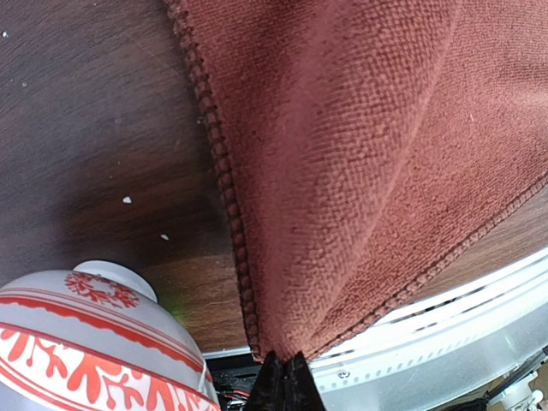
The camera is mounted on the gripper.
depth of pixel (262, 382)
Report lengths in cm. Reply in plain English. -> Pixel (262, 382) lies at roughly 7.2 cm from the camera.
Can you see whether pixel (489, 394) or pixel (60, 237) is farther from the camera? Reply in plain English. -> In this photo, of pixel (489, 394) and pixel (60, 237), the more distant one is pixel (489, 394).
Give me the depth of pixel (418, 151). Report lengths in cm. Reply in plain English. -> From the lens, pixel (418, 151) is about 10.0 cm away.
